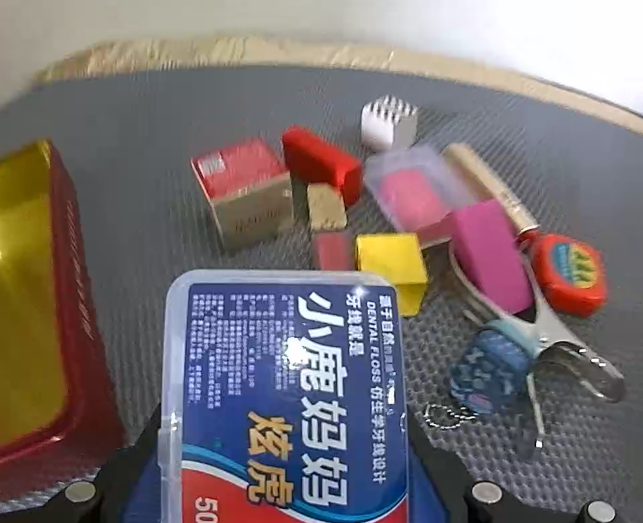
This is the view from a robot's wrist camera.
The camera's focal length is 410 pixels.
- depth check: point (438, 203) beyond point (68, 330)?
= Yes
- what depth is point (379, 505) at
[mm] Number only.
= 86
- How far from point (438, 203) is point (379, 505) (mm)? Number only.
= 211
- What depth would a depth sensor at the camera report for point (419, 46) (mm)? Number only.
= 404
